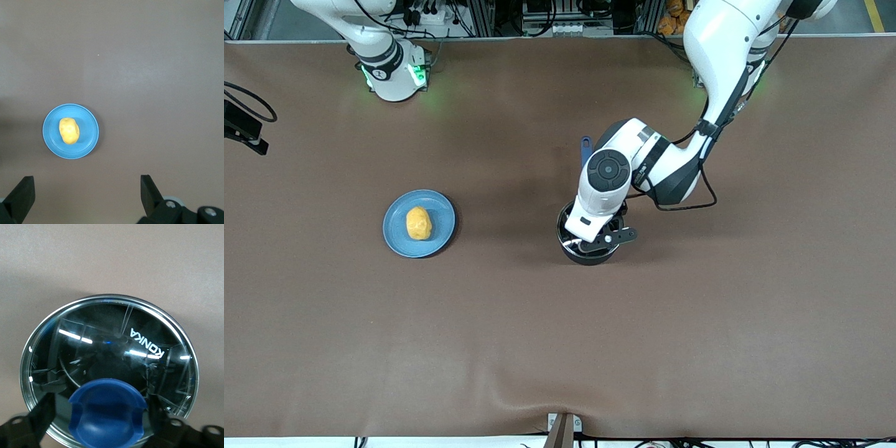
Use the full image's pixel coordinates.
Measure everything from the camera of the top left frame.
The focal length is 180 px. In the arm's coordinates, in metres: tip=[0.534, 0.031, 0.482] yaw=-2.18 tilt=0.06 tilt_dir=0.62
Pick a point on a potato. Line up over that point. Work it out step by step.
Potato: pixel (69, 131)
Where the gripper would land: (102, 116)
Offset right in the picture ≈ -0.110 m
Offset up in the picture ≈ -0.042 m
Picture right, in the arm's axes = (cos(yaw), sin(yaw)) = (cos(-2.18), sin(-2.18)) = (-0.572, -0.820)
Picture up, in the arm's axes = (-sin(yaw), cos(yaw)) = (0.820, -0.572)
Move = offset right × picture right + offset up × picture up = -0.110 × (-0.572, -0.820) + (-0.042) × (0.820, -0.572) = (0.028, 0.114) m
Target = tip + move = (0.534, 0.031) + (0.028, 0.114) = (0.562, 0.145) m
Distance to move = √(0.028² + 0.114²) = 0.117 m
Lined up to begin with (within 0.02 m)? 0.117 ≥ 0.02, so no
